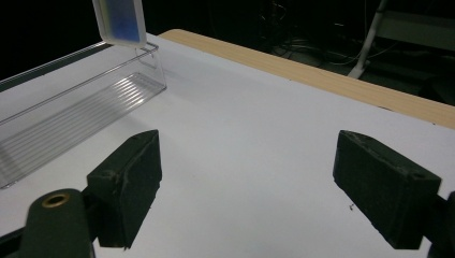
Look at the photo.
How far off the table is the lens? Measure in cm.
The camera is at 21.8 cm.
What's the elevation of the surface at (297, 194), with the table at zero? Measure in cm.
Its height is 0.0 cm.
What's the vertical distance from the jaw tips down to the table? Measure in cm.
The drop is 13.5 cm.
